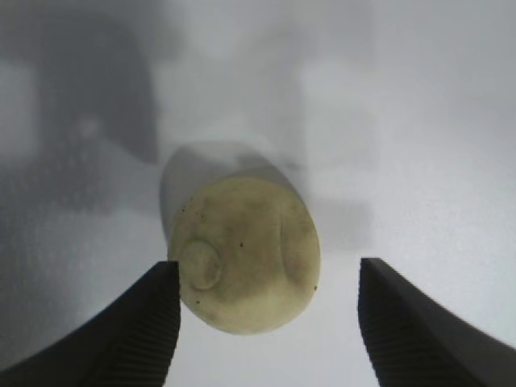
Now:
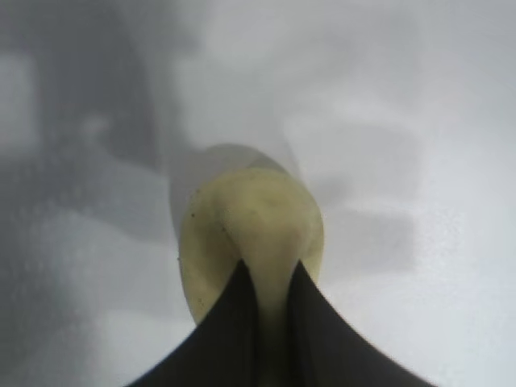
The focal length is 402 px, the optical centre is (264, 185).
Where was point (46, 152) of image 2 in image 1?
[68, 159]
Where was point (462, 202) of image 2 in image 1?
[418, 207]
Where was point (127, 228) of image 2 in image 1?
[136, 226]
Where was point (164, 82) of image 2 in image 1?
[173, 102]
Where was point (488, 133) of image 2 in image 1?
[438, 150]
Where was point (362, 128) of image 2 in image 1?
[336, 144]
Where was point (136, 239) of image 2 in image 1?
[143, 236]
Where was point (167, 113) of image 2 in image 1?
[174, 128]
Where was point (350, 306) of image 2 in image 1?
[326, 296]
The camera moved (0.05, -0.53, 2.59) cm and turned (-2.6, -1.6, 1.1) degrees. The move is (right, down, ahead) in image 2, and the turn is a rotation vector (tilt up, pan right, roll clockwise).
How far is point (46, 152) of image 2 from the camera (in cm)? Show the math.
Match in image 1: (68, 159)
Lens distortion: small
Without the rotation = (68, 159) rotated by (2.6, 1.6, -1.1) degrees = (80, 145)
Shift in x = 80 - 46 = 34 px
Pixels from centre = 80 - 264 = -184 px
Depth = (focal length * move right - pixels from centre * move ahead) / shift = (402 * 0.05 - (-184) * 2.59) / 34 = (20.1 - (-476.56)) / 34 = 496.66 / 34 = 14.6 cm
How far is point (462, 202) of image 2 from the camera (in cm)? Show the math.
Match in image 1: (418, 207)
Lens distortion: small
Without the rotation = (418, 207) rotated by (2.6, 1.6, -1.1) degrees = (431, 186)
Shift in x = 431 - 462 = -31 px
Pixels from centre = 431 - 264 = 167 px
Depth = (focal length * move right - pixels from centre * move ahead) / shift = (402 * 0.05 - 167 * 2.59) / (-31) = (20.1 - 432.53) / (-31) = -412.43 / (-31) = 13.3 cm
